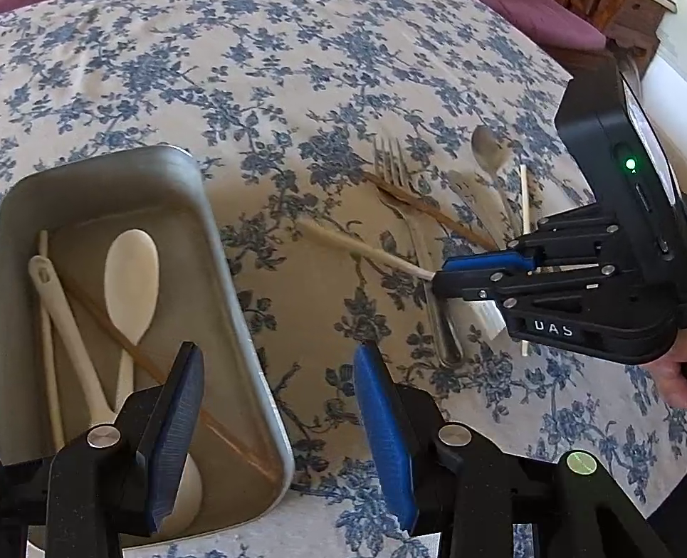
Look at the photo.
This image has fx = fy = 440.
Estimate the camera's range to the spot at pixel column 38, row 406.
a) 0.730 metres
b) 0.180 metres
c) 0.363 metres
d) 0.090 metres
Answer:
b
Is the spot at pixel column 197, row 20 farther from the camera than the spot at pixel column 204, row 512?
a) Yes
b) No
Answer:
a
Which sits closer to the camera, the spot at pixel column 586, row 258 or the spot at pixel column 399, row 308, in this frame?
a) the spot at pixel column 586, row 258
b) the spot at pixel column 399, row 308
Answer:
a
Tell me whether the spot at pixel column 399, row 164 is closer to the camera than the spot at pixel column 116, row 325.
a) Yes
b) No
Answer:
b
distance the spot at pixel column 38, row 406 and the spot at pixel column 399, row 308
a) 0.377 metres
b) 1.159 metres
c) 0.215 metres
d) 0.661 metres
Answer:
c
